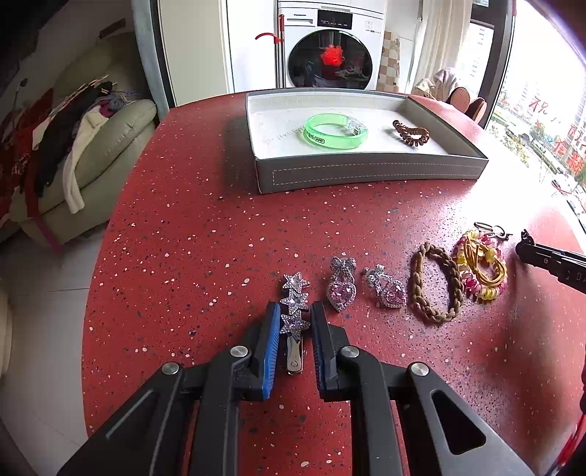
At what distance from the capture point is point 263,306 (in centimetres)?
13.4

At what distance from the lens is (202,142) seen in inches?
10.11

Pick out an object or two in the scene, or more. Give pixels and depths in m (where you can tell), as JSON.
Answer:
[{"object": "silver star hair clip", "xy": [293, 311], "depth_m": 0.122}, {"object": "braided brown band", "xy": [435, 289]}, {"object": "sofa", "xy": [108, 148]}, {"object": "brown coil hair tie", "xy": [412, 133]}, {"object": "red table", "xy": [183, 237], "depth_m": 0.166}, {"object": "grey tray", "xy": [366, 174], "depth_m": 0.190}]

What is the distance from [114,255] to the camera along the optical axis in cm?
15.6

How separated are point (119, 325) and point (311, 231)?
163 millimetres

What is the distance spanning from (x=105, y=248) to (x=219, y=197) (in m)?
0.128

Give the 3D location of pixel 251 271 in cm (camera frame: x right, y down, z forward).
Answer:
(-2.9, 1.4, 14.8)

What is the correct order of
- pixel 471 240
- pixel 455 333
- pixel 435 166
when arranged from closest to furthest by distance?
1. pixel 455 333
2. pixel 471 240
3. pixel 435 166

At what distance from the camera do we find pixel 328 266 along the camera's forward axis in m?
0.150

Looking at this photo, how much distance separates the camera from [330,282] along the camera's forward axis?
0.466ft

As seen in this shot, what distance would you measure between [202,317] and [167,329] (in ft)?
0.089

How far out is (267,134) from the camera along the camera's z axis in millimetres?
249

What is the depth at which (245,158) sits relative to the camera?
227 mm

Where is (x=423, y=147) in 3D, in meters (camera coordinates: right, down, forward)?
(0.176, -0.141, 0.250)

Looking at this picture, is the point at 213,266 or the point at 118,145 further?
the point at 118,145

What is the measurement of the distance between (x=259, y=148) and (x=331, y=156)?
9.8cm

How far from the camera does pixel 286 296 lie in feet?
0.451

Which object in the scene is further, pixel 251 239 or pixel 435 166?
pixel 435 166
